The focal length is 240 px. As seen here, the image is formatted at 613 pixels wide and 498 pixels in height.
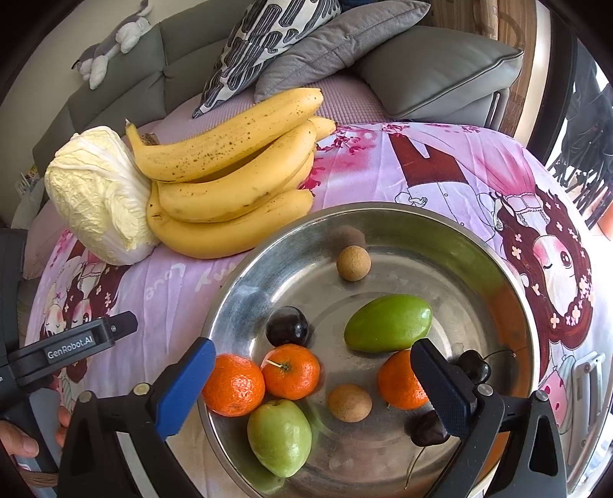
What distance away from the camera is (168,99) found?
25.87 inches

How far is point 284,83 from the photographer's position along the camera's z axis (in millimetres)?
354

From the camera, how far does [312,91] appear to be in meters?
0.162

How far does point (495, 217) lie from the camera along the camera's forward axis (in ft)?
0.604

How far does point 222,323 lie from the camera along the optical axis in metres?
0.154

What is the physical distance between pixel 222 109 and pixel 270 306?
466 millimetres

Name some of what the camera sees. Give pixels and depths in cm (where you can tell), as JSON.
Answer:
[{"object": "green fruit", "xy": [279, 437], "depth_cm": 10.7}, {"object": "cabbage", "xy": [95, 191]}]

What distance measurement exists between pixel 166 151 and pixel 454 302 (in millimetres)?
266

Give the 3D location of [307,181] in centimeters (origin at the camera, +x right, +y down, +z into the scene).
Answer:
(-0.4, -10.0, 25.1)

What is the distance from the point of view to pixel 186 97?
0.653 metres

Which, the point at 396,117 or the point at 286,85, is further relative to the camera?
the point at 286,85

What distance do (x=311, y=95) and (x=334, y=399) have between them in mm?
232

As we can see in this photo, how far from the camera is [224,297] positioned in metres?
0.157

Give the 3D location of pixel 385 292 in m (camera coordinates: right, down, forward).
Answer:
(0.057, 0.017, 0.173)

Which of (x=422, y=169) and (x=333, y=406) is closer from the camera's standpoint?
(x=333, y=406)

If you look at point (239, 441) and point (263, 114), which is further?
point (263, 114)

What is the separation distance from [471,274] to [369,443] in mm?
144

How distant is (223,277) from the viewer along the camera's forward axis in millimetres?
204
